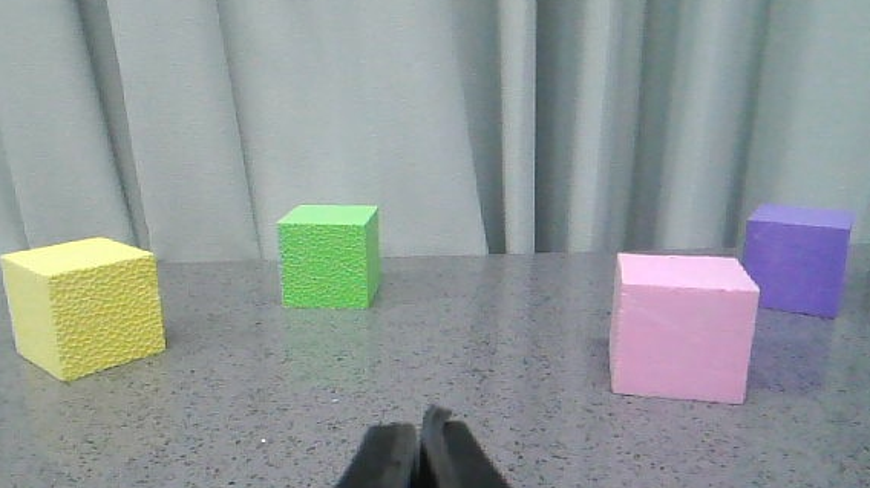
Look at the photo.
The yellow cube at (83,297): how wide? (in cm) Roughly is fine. 8 centimeters
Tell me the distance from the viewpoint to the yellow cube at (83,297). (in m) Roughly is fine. 0.40 meters
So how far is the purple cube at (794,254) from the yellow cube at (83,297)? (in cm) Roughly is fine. 43 centimeters
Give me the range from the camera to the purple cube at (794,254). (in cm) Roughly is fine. 49 centimeters
